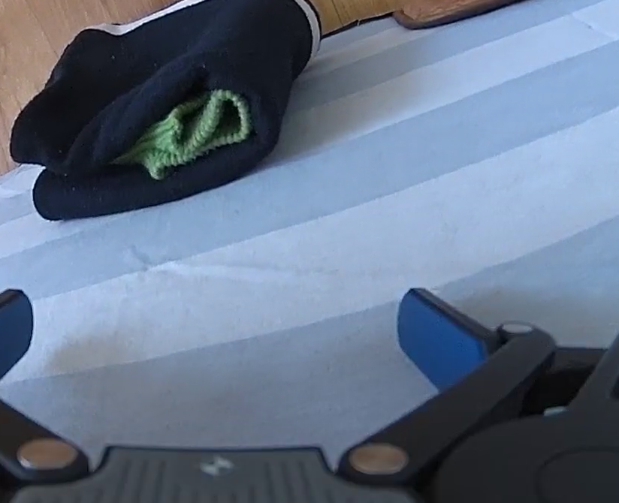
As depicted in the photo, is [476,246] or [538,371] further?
[476,246]

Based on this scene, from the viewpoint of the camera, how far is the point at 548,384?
9.1 cm

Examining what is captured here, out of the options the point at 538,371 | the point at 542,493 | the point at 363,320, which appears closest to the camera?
the point at 542,493

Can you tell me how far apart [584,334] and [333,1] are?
13.63 inches

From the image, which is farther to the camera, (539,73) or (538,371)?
(539,73)

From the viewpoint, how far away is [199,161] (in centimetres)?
30.0

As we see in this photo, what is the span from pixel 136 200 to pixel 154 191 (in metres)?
0.015

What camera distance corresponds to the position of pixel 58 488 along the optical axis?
0.170 feet

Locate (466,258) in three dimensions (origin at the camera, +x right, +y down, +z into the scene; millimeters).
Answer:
(58, 4, 199)

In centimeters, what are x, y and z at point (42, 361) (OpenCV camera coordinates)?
(-12.2, 5.5, 23.8)

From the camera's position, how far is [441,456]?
6.7 centimetres

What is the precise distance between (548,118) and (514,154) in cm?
3.1

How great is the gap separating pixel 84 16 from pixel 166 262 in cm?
28.3

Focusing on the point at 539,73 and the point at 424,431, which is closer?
the point at 424,431

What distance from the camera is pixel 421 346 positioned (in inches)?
5.43

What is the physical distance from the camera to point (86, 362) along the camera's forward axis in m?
0.229

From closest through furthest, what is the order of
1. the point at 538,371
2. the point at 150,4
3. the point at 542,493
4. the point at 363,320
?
the point at 542,493, the point at 538,371, the point at 363,320, the point at 150,4

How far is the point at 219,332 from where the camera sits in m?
0.216

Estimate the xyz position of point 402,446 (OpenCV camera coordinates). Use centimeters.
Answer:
(1.2, 2.4, 6.7)

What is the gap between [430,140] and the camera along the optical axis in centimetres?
26.6

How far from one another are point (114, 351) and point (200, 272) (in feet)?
0.177

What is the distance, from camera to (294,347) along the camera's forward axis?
197 millimetres

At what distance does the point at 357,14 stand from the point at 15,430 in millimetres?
418
